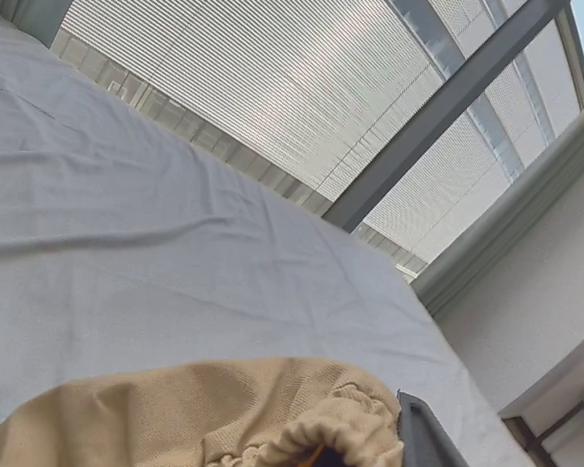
For my depth test, please say which of the surface at (x=347, y=255) and the surface at (x=536, y=146) is the farther object.
surface at (x=536, y=146)
For my depth test, please say which of the surface at (x=267, y=235) and the surface at (x=395, y=307) is the farther object.
surface at (x=395, y=307)
For my depth test, please say which of the surface at (x=104, y=46) and the surface at (x=470, y=139) is the farther object.
surface at (x=470, y=139)
Estimate the camera's range to the surface at (x=154, y=5). [millimeters] Just the number.
904
Estimate the real-world distance between the surface at (x=267, y=235) and the surface at (x=347, y=255). [millimeters] Just the number.
429
